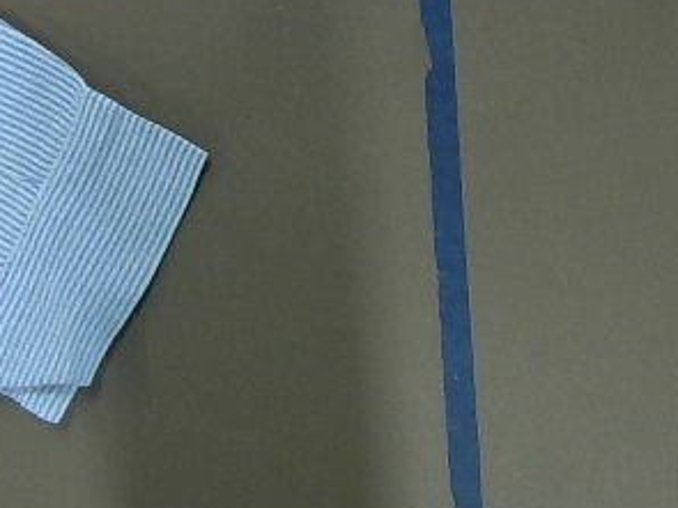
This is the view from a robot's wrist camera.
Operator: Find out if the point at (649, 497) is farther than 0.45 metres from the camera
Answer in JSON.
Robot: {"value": false}
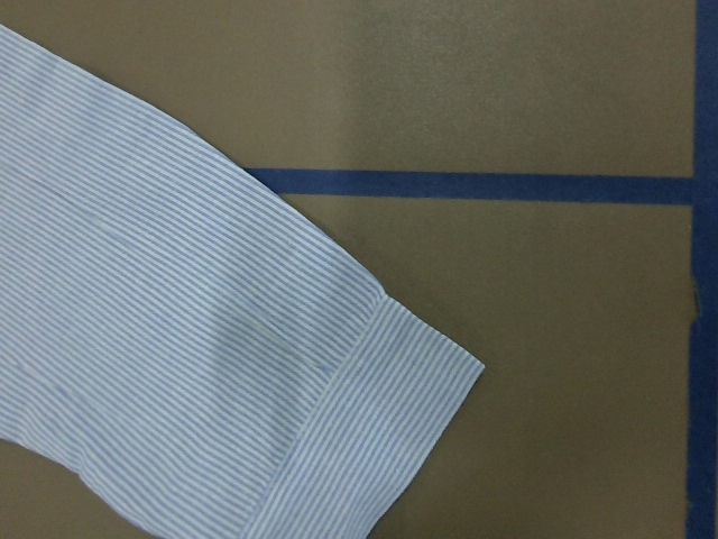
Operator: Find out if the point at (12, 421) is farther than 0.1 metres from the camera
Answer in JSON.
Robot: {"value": true}
